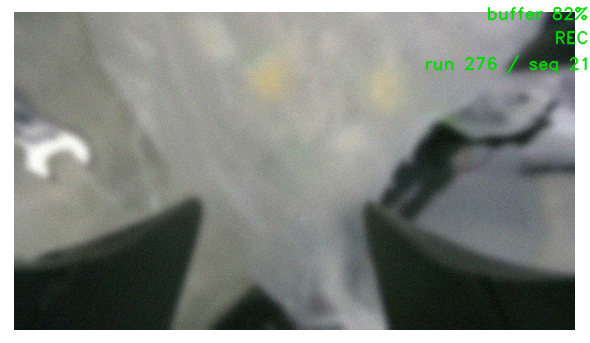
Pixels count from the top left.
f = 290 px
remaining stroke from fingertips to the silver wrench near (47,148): 8.9 cm
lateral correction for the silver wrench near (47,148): 21.0 cm left
